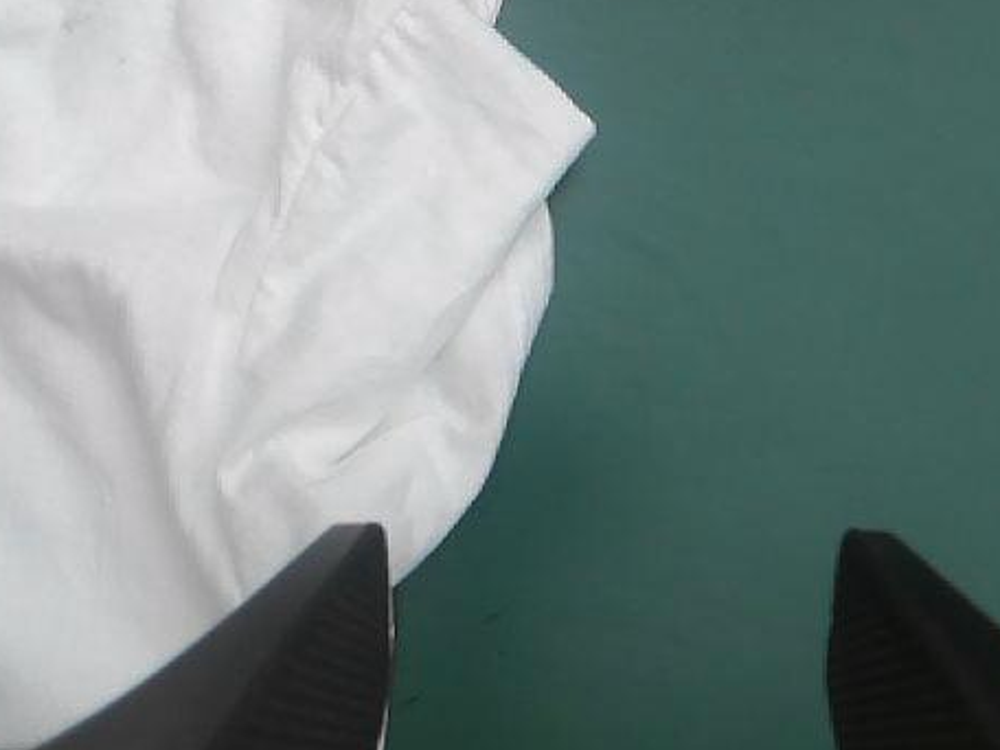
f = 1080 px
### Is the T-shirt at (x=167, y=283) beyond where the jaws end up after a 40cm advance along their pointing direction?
No.

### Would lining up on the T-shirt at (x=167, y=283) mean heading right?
No.

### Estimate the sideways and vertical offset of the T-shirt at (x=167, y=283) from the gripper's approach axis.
Left by 11.9cm; down by 2.2cm.

